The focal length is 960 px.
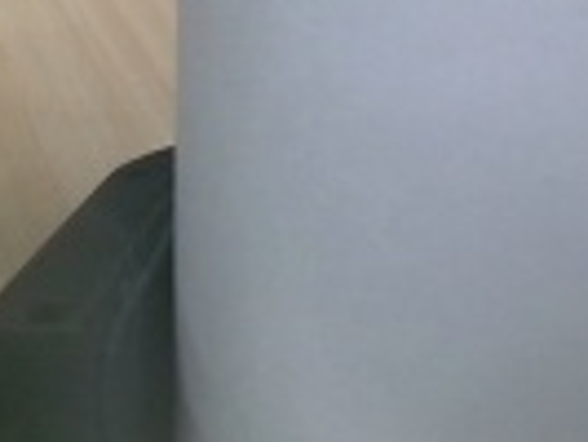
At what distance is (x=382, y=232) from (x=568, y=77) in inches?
0.58

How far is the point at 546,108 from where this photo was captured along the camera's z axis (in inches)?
2.11

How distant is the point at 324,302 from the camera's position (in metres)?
0.062

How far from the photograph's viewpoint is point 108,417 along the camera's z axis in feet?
0.218

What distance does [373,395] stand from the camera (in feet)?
0.200

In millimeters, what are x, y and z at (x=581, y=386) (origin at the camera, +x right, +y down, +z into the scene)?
(17, 10, 56)

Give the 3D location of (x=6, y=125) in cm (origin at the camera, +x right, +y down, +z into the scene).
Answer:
(-7.4, -2.6, 26.7)

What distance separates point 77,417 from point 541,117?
3.5 cm

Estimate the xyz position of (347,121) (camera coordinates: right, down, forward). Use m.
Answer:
(0.003, -0.006, 0.059)

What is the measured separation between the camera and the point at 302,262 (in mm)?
62

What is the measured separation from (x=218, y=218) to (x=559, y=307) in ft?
0.080

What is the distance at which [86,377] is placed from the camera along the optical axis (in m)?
0.065

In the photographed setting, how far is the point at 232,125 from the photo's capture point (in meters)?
0.065

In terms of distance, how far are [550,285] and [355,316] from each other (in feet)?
0.041

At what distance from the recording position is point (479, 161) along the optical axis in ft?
0.181

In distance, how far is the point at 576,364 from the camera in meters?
0.056
